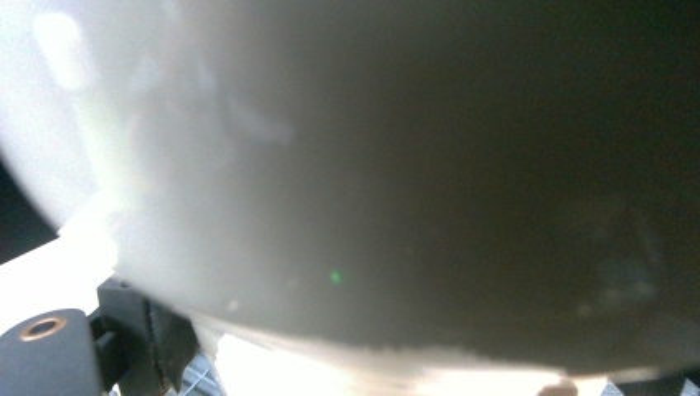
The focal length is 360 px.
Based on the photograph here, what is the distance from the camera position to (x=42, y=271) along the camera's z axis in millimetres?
424

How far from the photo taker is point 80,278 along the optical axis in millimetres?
417

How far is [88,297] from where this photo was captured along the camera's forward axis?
39.0 centimetres
